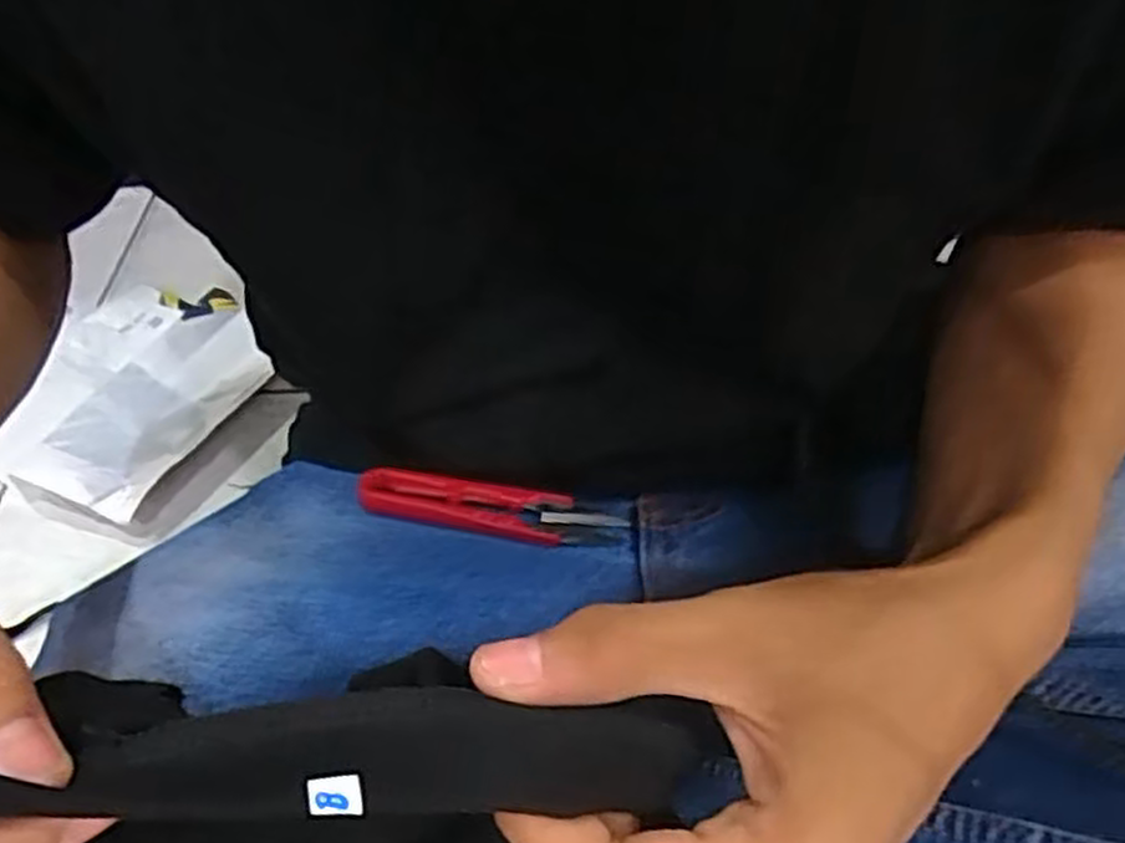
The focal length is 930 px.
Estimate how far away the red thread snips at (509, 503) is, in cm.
35.3
